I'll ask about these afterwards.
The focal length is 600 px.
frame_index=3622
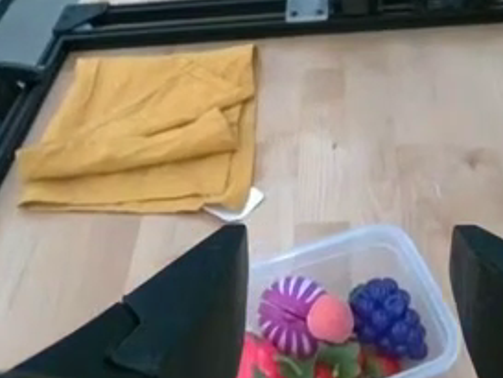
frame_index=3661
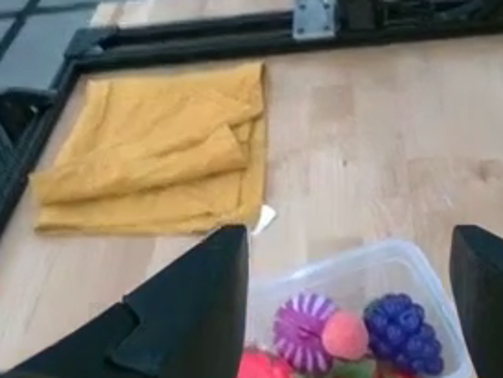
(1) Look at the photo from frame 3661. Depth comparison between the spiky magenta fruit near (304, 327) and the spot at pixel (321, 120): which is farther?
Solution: spot at pixel (321, 120)
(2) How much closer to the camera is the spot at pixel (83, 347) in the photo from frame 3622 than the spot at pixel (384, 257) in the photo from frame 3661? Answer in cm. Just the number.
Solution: 38.0
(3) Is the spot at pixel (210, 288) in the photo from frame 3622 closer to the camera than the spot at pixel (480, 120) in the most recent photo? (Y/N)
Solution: Y
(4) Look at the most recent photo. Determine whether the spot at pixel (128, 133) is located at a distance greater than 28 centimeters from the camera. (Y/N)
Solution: Y
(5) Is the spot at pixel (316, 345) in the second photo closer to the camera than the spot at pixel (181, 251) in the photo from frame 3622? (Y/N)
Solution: Y
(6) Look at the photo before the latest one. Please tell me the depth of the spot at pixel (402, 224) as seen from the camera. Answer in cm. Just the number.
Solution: 51.0
